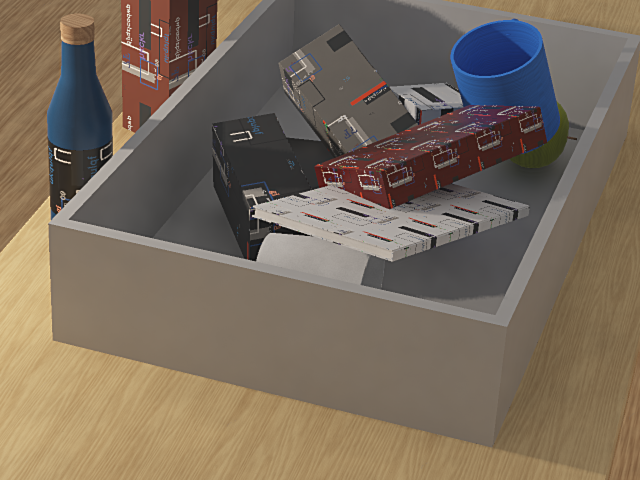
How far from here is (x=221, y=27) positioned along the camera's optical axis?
2.151 m

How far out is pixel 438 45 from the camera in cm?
196.6

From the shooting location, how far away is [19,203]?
3530 mm

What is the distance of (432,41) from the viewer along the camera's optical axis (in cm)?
196.6

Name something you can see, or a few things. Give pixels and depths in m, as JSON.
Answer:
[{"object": "box", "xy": [254, 176], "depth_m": 1.658}, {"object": "mug", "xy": [501, 57], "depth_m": 1.811}]

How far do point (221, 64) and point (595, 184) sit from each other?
395 mm

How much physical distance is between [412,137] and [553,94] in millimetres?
200

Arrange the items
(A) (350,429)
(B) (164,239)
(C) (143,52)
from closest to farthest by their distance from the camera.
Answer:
(A) (350,429) → (B) (164,239) → (C) (143,52)

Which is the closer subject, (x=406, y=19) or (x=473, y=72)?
(x=473, y=72)

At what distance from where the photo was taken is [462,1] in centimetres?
225.3

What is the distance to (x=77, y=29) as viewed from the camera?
158.5cm

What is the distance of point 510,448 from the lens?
1.468 metres

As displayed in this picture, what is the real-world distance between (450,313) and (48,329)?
38.4cm

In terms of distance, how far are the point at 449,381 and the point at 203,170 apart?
47.3 centimetres

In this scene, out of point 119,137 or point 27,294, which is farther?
point 119,137

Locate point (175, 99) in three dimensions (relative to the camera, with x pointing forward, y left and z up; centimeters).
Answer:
(171.7, 13.9, 13.5)

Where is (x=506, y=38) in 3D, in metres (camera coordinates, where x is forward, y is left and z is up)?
(1.794, -0.188, 0.203)

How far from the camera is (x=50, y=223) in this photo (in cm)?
150.8
